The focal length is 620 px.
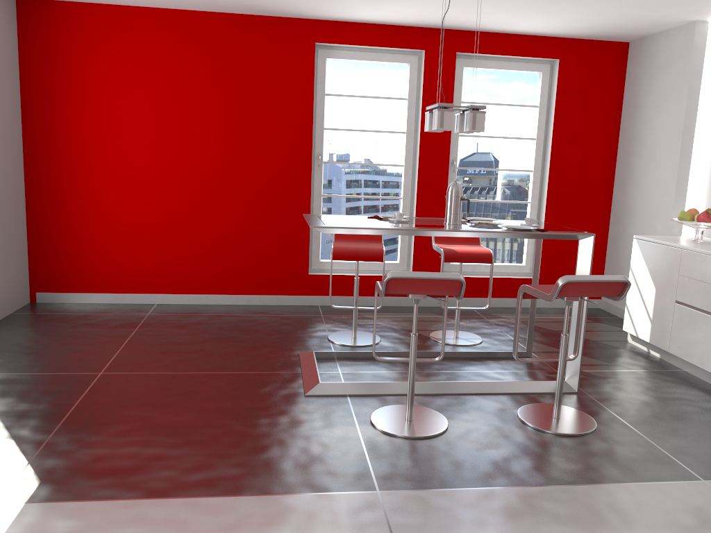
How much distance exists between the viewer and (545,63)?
593cm

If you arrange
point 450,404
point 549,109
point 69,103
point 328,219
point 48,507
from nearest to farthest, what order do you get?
point 48,507
point 450,404
point 328,219
point 69,103
point 549,109

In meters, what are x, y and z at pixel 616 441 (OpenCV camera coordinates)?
(1.34, 0.90, 3.16)

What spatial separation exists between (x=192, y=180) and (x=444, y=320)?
312cm

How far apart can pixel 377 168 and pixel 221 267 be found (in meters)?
1.74

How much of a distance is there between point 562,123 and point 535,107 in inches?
11.6

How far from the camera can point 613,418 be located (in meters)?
3.47

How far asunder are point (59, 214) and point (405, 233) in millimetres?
3479

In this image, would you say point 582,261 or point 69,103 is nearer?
point 582,261

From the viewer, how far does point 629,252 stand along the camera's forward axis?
5.81 metres

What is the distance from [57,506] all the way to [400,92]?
4.55m

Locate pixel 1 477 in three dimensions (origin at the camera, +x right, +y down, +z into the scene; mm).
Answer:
(-1484, 882, 2577)

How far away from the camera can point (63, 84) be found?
528 cm

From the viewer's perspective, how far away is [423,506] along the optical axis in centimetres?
249

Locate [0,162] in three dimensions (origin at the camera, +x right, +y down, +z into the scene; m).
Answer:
(-2.82, -0.82, 4.89)

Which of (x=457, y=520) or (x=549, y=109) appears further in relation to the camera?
(x=549, y=109)

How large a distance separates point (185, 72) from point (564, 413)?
4.15m

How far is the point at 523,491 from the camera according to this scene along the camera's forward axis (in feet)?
8.66

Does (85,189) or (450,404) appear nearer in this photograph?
(450,404)

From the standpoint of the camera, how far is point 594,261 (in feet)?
20.4

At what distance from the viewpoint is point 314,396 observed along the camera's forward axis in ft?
11.8

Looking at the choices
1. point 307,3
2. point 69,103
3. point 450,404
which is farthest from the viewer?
point 69,103

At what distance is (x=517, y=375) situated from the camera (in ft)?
13.5
